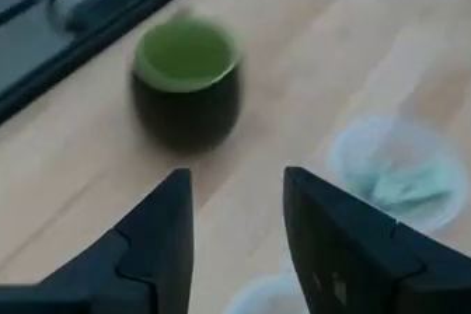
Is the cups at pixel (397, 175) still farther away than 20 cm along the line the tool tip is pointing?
Yes

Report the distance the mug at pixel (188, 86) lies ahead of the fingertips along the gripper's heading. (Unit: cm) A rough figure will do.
24

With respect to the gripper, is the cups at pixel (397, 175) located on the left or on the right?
right

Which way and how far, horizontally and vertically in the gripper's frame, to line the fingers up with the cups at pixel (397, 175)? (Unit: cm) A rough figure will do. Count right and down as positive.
[18, 15]

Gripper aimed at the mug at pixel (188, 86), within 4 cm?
No

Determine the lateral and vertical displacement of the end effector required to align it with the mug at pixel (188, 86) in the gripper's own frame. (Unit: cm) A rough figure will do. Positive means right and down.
[-1, 5]

